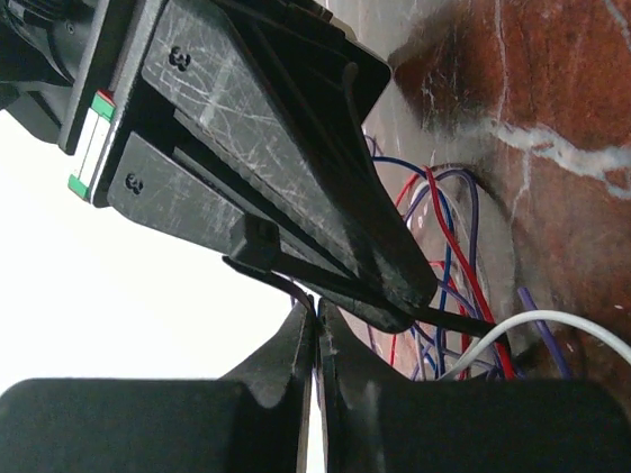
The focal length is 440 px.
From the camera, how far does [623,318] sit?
0.252ft

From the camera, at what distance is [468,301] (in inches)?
5.63

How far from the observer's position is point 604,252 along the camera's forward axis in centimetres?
8.0

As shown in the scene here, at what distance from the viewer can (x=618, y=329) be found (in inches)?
3.09

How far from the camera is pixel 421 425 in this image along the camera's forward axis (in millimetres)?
32

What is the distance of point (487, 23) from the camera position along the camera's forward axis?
116 mm

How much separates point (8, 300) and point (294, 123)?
2.337 ft

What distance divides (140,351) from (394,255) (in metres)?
0.651

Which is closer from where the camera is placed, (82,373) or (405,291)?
(405,291)

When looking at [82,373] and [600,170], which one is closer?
[600,170]

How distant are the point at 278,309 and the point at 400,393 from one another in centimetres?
65.9

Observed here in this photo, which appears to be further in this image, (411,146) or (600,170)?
(411,146)

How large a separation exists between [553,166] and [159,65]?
0.091m

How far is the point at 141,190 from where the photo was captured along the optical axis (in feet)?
0.399

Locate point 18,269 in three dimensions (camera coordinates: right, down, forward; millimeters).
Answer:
(-439, 48, 645)

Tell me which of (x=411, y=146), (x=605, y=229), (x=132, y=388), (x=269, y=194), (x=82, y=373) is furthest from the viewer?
(x=82, y=373)

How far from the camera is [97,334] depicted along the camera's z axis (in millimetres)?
651

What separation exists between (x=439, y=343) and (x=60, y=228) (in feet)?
2.127

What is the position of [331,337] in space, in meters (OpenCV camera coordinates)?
(0.004, 0.024, 0.103)

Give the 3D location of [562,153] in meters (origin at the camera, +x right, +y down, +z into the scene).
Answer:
(0.051, -0.017, 0.090)

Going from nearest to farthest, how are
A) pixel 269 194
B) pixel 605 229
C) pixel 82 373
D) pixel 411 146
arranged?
pixel 605 229, pixel 269 194, pixel 411 146, pixel 82 373

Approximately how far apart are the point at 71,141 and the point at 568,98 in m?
0.128

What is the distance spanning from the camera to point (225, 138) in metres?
0.101
